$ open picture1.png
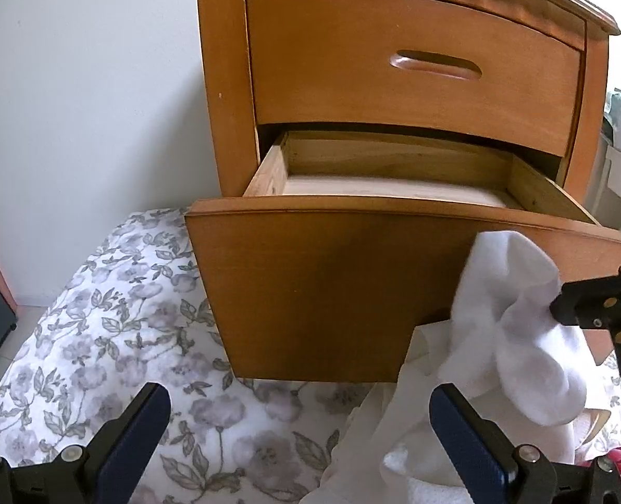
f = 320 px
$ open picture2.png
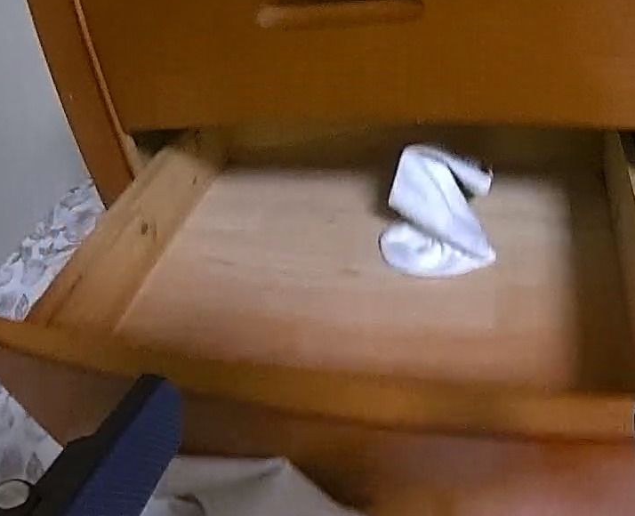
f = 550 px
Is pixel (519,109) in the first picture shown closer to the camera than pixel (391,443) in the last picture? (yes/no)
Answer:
No
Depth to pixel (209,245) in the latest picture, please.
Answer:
44.3 cm
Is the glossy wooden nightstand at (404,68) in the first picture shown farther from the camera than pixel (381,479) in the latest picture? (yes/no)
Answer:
Yes
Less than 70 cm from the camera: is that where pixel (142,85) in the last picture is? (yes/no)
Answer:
Yes
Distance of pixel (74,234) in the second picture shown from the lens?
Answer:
82.7 cm
